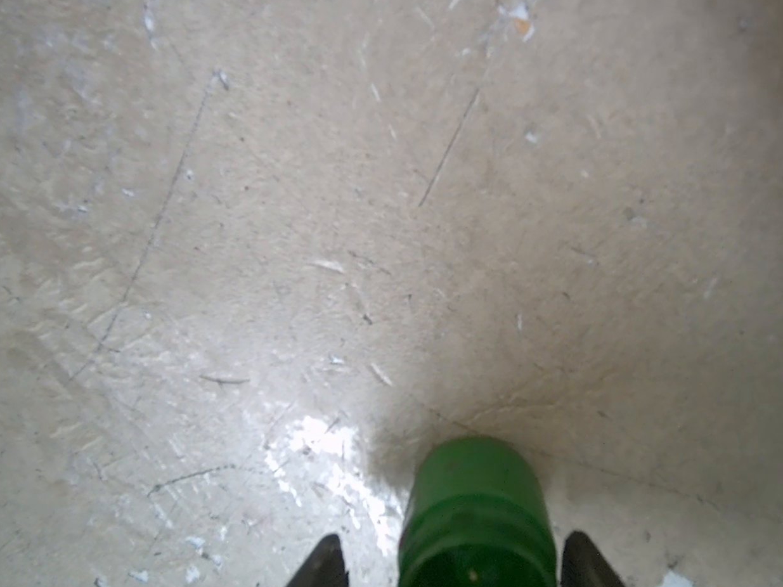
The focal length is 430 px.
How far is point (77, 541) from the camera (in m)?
0.12
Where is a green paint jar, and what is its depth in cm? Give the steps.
Location: (468, 499)
Edge pixels: (399, 559), (556, 559)
Span in pixels = 556 - 399 = 157 px
Physical span: about 2.9 cm
Distance = focal length * physical span / span in pixels = 430 * 2.9 / 157 = 7.9 cm
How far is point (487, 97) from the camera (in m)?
0.09
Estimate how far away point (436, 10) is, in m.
0.09
